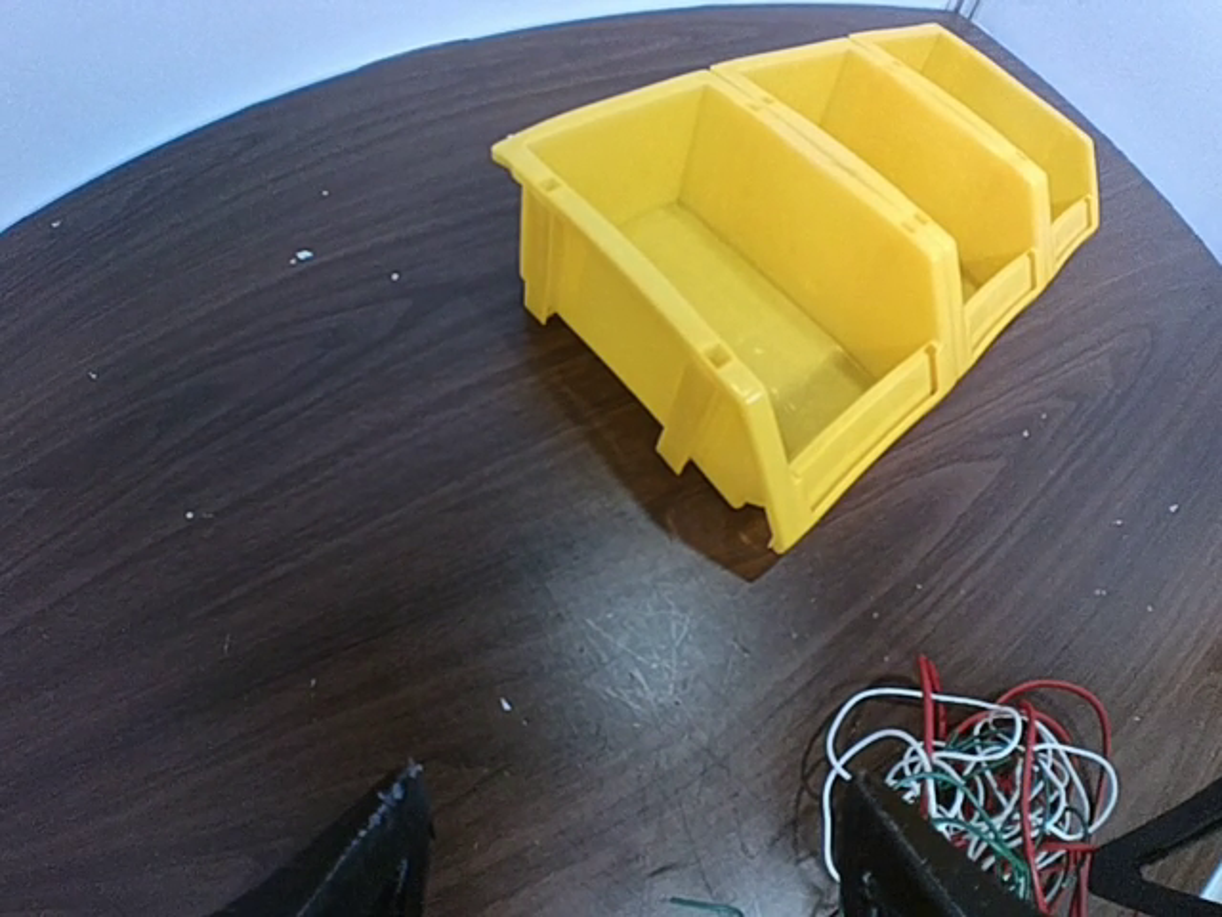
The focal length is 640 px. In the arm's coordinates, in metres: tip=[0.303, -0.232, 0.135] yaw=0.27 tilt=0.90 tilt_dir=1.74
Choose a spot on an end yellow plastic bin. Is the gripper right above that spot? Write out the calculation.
End yellow plastic bin: at (766, 295)
Where the gripper would land: (588, 793)
Gap right in the picture ≈ 0.078 m
Gap up in the picture ≈ 0.219 m
Picture right, in the arm's axes = (cos(yaw), sin(yaw)) = (cos(0.27), sin(0.27)) = (0.964, 0.267)
Picture up, in the arm's axes = (-sin(yaw), cos(yaw)) = (-0.267, 0.964)
Move = gap right × picture right + gap up × picture up = 0.078 × (0.964, 0.267) + 0.219 × (-0.267, 0.964) = (0.017, 0.232) m
Goal = tip + move = (0.303, -0.232) + (0.017, 0.232) = (0.320, 0.000) m
Length of the move = √(0.017² + 0.232²) = 0.233 m
Lined up (within 0.02 m)? 0.233 ≥ 0.02, so no
